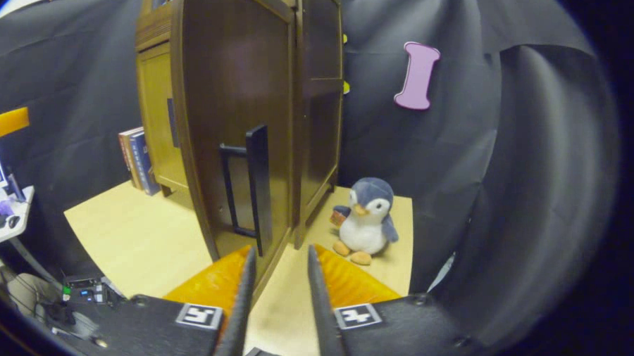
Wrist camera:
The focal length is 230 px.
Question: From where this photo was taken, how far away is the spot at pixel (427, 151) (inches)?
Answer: around 33.2 in

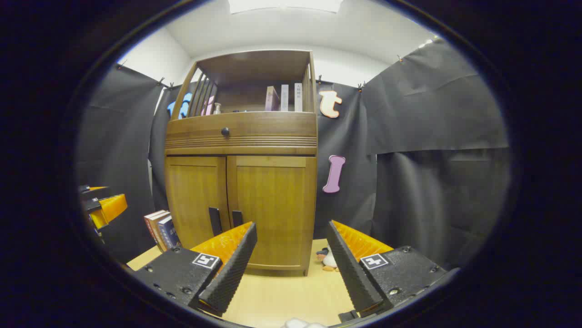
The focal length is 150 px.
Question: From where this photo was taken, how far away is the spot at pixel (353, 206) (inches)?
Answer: around 40.4 in

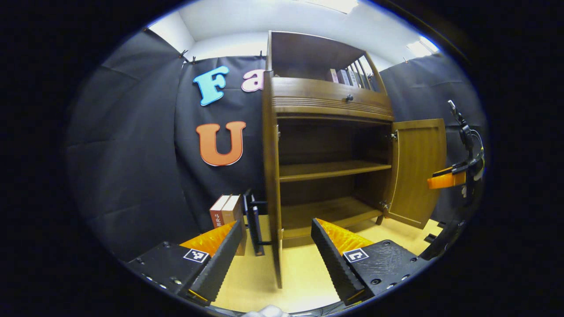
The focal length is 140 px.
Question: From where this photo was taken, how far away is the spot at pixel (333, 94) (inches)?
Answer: around 16.0 in

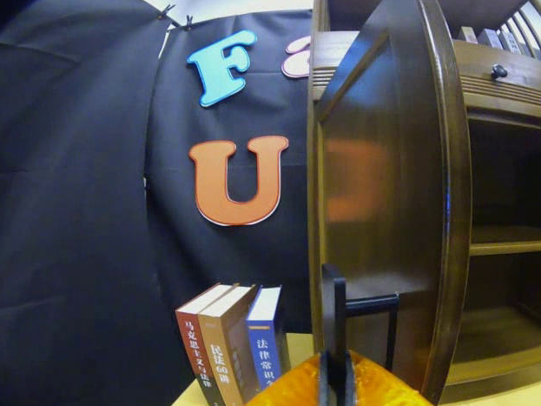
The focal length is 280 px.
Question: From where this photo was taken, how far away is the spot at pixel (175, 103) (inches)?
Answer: around 34.3 in

